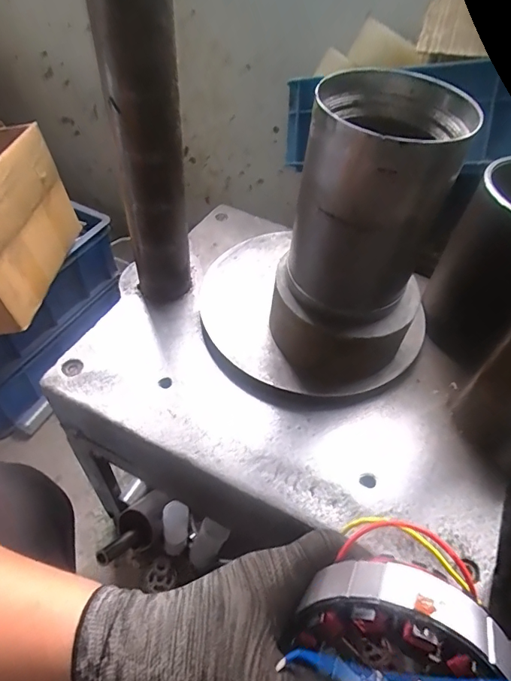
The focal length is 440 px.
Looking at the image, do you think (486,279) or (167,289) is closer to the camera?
(486,279)

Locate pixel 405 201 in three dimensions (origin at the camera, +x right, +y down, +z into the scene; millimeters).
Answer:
(113, -105, 330)

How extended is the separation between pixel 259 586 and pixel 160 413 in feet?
0.761

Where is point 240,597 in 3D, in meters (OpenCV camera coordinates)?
(-0.008, 0.139, 0.238)

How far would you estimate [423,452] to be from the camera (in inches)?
17.17

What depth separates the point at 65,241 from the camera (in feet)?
2.551

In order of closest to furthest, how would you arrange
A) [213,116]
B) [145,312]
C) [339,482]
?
[339,482] → [145,312] → [213,116]

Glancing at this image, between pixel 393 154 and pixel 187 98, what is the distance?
93.4 cm

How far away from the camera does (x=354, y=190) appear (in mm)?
324

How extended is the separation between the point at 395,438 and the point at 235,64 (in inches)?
32.58

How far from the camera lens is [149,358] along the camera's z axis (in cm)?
48.2

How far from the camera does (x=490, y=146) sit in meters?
0.533

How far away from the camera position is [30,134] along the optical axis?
0.708 meters

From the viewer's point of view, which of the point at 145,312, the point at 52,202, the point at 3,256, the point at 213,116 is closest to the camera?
the point at 145,312

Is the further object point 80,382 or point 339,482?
point 80,382

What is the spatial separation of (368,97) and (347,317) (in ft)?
0.609

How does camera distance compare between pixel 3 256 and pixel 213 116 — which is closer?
pixel 3 256

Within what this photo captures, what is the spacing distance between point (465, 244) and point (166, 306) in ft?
1.121

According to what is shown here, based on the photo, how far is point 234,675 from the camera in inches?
8.37

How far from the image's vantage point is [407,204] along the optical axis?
13.19 inches

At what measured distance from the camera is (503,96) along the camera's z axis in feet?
1.667

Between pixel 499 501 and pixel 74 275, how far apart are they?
79.4cm

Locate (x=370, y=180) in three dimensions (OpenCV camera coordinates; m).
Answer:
(0.081, -0.113, 0.310)
